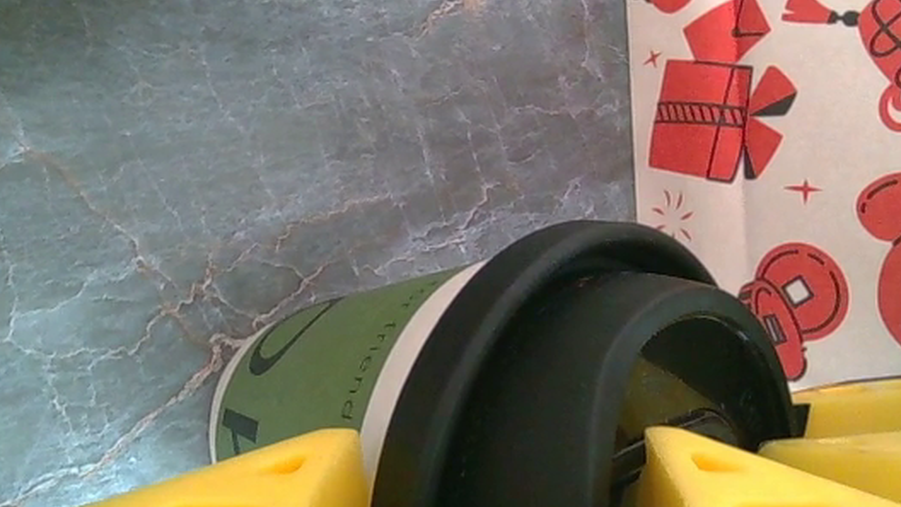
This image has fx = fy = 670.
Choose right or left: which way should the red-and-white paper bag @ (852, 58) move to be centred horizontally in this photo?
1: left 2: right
1
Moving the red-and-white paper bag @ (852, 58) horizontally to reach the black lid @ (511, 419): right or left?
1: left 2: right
1
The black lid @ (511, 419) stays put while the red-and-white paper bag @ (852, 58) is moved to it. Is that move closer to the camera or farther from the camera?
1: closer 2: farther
1
